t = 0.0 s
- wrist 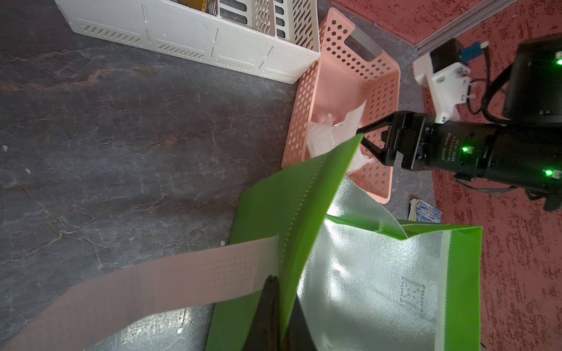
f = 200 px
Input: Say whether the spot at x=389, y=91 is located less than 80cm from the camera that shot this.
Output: yes
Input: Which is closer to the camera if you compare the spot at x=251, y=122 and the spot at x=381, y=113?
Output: the spot at x=251, y=122
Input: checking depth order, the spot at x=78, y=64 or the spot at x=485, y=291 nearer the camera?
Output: the spot at x=78, y=64
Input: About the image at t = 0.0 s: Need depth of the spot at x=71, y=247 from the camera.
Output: 22.7cm
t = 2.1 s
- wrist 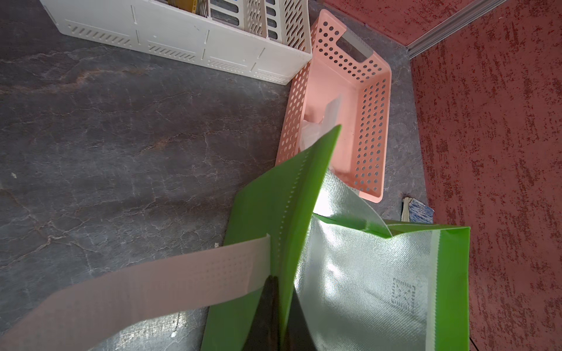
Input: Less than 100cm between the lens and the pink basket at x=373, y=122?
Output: yes
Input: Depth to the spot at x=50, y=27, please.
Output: 23.9cm
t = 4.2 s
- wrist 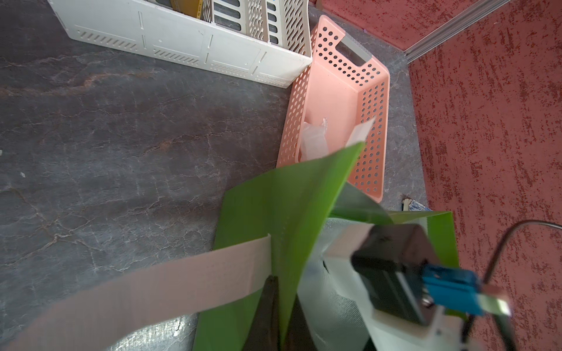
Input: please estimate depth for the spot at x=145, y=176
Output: 27.2cm
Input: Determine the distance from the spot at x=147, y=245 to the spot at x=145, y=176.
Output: 8.8cm
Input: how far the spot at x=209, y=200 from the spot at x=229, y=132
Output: 11.3cm
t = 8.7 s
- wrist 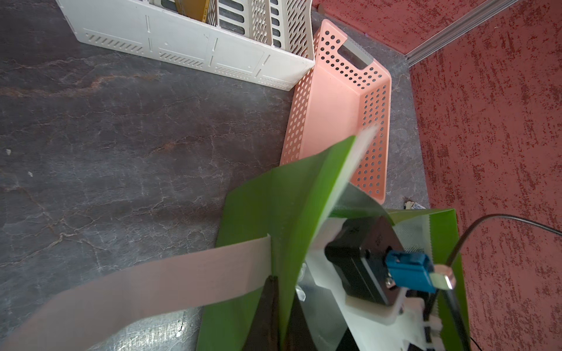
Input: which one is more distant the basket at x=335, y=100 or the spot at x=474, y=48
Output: the spot at x=474, y=48
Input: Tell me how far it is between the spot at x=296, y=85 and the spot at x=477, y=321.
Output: 80.5cm
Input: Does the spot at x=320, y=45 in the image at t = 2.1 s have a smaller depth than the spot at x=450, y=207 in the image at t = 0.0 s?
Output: yes
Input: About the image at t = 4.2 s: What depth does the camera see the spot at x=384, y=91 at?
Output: 44.8cm
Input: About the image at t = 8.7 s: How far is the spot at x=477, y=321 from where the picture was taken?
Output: 57.2cm
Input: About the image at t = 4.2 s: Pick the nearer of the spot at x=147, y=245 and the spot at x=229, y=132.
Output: the spot at x=147, y=245
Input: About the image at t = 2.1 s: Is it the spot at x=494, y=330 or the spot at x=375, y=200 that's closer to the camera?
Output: the spot at x=375, y=200
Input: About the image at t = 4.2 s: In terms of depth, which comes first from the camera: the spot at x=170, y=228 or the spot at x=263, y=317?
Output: the spot at x=263, y=317
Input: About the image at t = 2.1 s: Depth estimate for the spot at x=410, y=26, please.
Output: 61.5cm
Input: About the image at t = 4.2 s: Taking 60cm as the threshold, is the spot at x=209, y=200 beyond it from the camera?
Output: no
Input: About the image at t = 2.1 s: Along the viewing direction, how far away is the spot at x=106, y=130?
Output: 25.4cm
